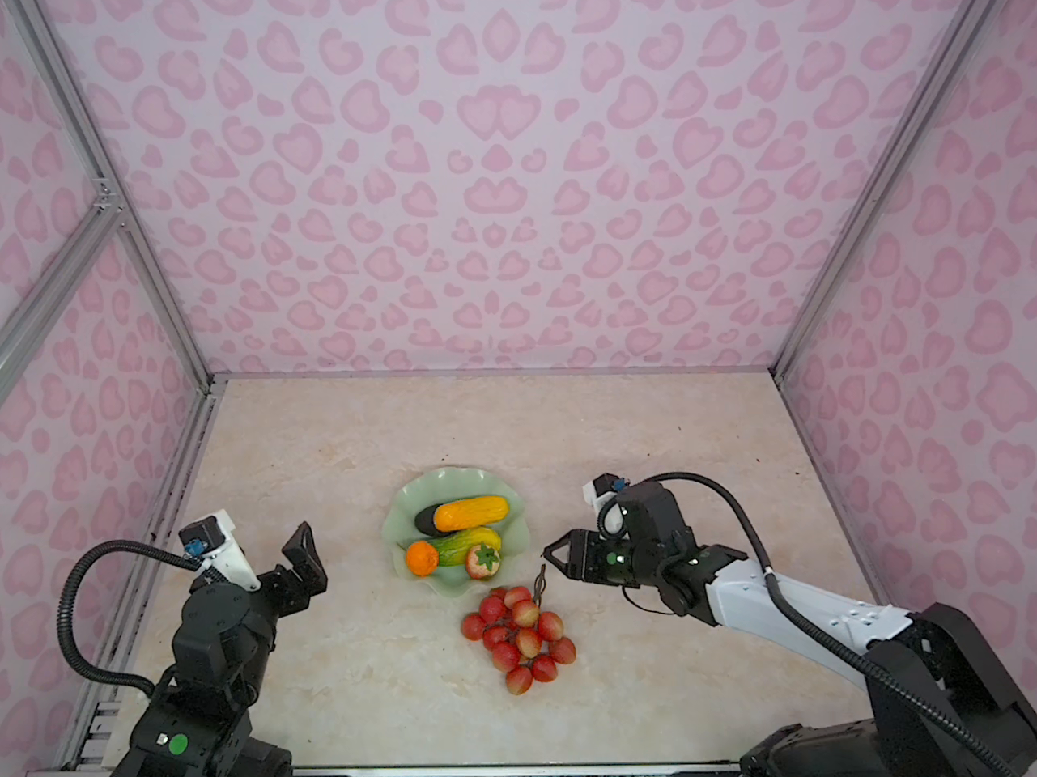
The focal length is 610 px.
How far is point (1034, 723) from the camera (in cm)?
44.2
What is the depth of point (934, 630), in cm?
48.3
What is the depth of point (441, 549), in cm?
93.0
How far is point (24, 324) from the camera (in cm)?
74.5
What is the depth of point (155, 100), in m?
0.864
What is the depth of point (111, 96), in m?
0.862
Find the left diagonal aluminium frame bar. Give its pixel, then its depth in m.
(104, 216), 0.904 m
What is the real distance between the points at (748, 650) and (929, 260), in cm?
62.9
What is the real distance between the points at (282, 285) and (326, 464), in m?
0.338
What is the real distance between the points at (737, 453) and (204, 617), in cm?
94.3
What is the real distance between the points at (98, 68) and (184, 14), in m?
0.149
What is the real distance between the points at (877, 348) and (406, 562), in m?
0.849
